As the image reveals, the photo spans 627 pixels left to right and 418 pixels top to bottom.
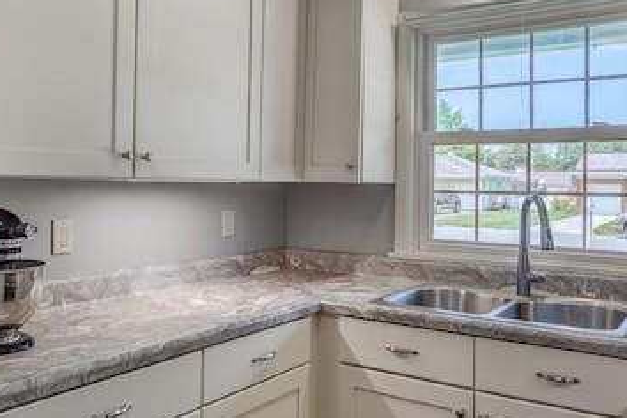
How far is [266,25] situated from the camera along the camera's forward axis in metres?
2.30

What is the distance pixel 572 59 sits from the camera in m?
2.30

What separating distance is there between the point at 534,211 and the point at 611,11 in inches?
31.4

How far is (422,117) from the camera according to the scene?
264 centimetres

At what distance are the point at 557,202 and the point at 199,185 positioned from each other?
1423 mm

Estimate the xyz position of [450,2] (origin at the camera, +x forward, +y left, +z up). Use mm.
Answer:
(2484, -578, 869)

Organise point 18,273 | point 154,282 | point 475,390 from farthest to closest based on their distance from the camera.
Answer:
point 154,282 → point 475,390 → point 18,273

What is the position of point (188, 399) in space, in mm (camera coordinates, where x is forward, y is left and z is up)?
(1621, 329, -500)

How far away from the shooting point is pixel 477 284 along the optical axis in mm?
2404

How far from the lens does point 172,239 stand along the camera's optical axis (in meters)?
2.34

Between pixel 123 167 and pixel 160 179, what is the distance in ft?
0.49

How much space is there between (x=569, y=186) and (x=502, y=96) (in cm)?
45

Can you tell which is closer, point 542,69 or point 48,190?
point 48,190

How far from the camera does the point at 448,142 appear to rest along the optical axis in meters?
2.56

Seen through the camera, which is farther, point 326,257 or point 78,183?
point 326,257

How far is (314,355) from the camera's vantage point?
2.11 metres

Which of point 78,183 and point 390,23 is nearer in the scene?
point 78,183

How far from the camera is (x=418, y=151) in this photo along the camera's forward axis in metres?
2.63

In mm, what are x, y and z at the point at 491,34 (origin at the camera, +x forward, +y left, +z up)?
(2456, -739, 726)

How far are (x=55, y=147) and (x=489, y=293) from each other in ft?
5.25

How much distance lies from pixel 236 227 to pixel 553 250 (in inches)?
51.1

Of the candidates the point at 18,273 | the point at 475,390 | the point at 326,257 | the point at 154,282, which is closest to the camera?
the point at 18,273

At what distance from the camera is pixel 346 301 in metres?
2.09
